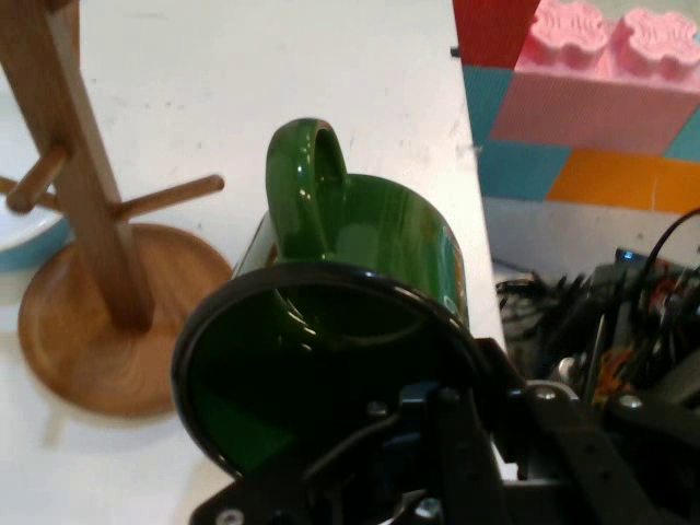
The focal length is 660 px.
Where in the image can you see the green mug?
(350,317)

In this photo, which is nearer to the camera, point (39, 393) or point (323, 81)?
point (39, 393)

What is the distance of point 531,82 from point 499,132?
0.110m

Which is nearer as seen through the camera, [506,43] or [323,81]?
[323,81]

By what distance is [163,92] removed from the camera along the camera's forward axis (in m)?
0.597

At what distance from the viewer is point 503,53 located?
97.3 centimetres

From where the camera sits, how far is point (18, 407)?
43.5cm

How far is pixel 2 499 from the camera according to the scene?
1.329ft

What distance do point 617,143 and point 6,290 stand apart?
98.2 cm

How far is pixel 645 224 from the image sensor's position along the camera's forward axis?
1.237 metres

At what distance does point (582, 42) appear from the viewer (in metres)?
0.992

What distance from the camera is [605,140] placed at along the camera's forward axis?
112.4 centimetres

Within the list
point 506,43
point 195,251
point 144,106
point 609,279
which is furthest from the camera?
point 506,43

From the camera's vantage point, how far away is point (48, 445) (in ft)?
1.387

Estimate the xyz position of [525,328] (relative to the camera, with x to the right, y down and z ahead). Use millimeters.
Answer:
(248, 95, 941)

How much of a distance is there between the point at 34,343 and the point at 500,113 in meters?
0.831

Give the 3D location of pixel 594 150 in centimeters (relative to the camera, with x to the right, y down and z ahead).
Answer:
(41.9, -19.2, 114.4)

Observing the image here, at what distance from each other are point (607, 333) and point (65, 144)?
689 mm
